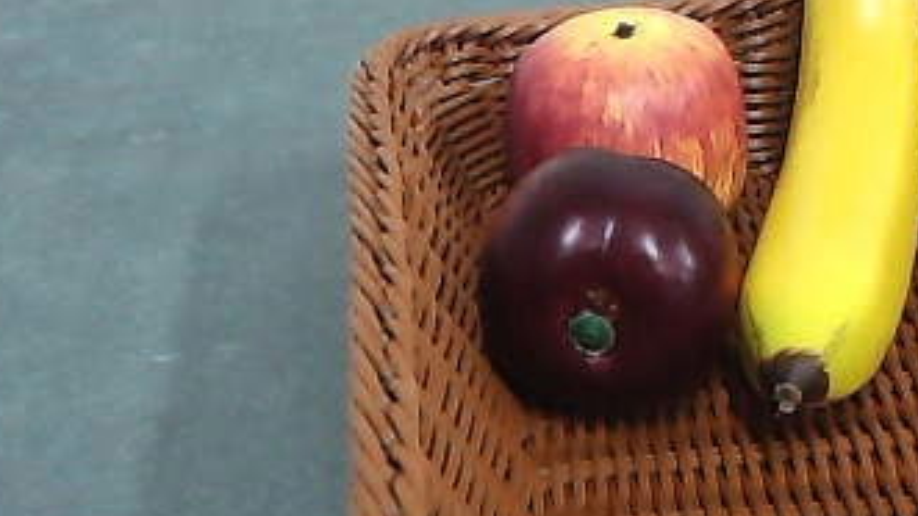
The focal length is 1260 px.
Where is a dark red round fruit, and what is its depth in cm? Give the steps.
Location: (611, 281)
Edges: (611, 151), (611, 409)
Size in the image = 409 − 151 = 258 px
Actual size ≈ 6.3 cm
Distance = focal length × actual size ÷ size in the image = 1260 × 6.3 ÷ 258 = 30.8 cm
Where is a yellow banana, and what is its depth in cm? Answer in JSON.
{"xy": [827, 281], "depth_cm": 29.6}
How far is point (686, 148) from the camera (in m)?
0.338
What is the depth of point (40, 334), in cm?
38.2
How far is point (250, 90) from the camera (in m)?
0.531
